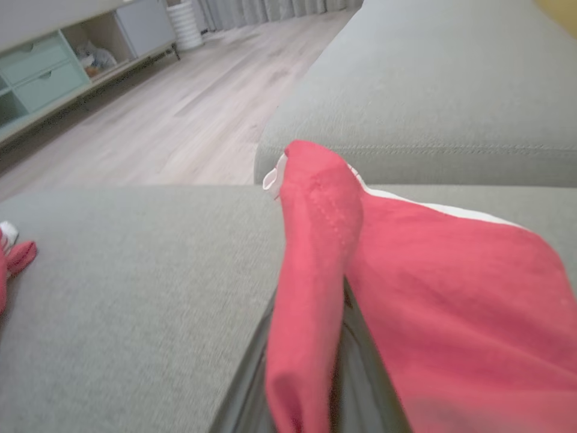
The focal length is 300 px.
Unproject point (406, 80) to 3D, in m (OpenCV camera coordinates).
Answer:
(0.182, -0.209, 0.460)

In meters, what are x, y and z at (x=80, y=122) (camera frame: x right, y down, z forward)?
(-1.312, -0.593, 1.988)

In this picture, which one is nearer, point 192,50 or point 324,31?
point 324,31

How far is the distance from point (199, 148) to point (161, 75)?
1.48 m

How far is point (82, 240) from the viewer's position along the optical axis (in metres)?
0.31

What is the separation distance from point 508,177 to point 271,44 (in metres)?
2.49

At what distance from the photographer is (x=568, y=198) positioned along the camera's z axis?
0.21 m

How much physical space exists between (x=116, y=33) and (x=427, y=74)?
246.3 centimetres

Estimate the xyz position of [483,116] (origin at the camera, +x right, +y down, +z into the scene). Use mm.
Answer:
(247, -127, 366)

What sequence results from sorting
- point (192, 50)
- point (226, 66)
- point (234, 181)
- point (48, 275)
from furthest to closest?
point (192, 50), point (226, 66), point (234, 181), point (48, 275)

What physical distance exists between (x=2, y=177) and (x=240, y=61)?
1596mm

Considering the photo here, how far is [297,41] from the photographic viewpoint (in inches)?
91.40

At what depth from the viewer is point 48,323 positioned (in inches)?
8.89

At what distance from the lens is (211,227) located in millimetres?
274

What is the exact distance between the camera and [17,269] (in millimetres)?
286

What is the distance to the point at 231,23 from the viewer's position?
3294 mm

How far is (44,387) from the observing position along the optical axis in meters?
0.18

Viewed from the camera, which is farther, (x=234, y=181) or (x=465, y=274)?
(x=234, y=181)

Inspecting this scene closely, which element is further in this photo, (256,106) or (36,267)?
(256,106)

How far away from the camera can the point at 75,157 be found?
5.112ft

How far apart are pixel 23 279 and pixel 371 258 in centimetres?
31.7

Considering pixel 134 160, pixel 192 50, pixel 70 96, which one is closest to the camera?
pixel 134 160

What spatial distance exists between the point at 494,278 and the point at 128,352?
0.722 feet
